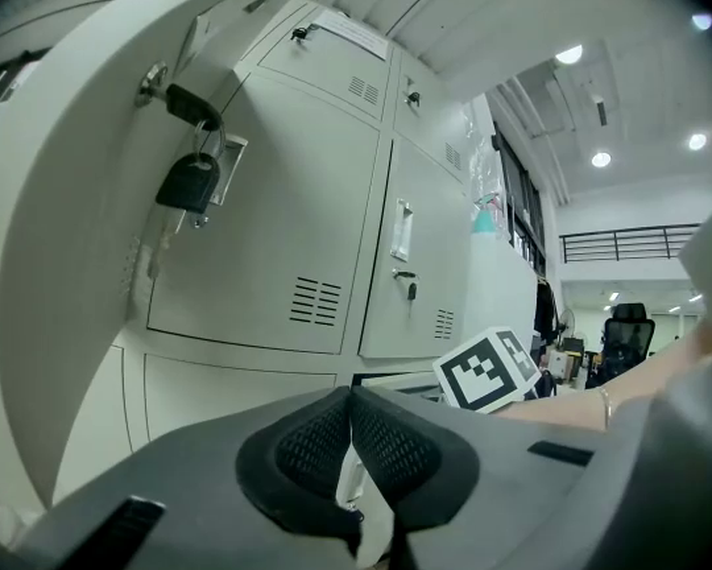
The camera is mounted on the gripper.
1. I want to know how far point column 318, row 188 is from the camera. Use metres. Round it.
Around 0.28 m.
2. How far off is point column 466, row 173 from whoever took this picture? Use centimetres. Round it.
Around 51 cm.
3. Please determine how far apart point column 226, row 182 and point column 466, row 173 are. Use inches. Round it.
Around 24 in.
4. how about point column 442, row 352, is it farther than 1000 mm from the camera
No.
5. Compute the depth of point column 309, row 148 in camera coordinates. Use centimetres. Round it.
Around 28 cm.
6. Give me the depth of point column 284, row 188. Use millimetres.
Around 257 mm.
